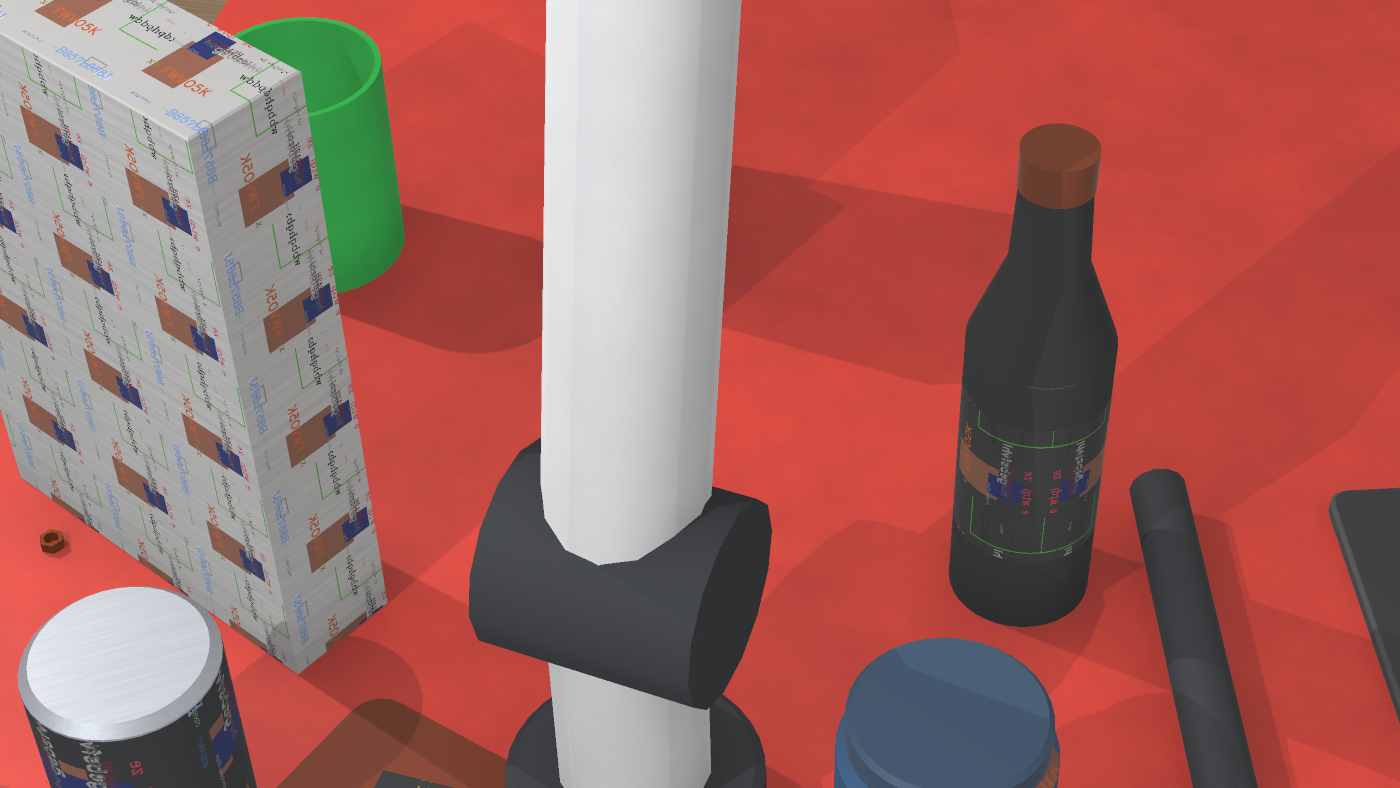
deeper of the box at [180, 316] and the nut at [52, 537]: nut
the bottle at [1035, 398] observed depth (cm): 93.3
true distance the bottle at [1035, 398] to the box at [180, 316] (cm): 32.7
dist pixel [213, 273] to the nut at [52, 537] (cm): 26.1
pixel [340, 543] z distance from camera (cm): 99.4
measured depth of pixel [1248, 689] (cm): 99.5
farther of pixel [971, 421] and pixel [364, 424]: pixel [364, 424]
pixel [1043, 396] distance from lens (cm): 93.2
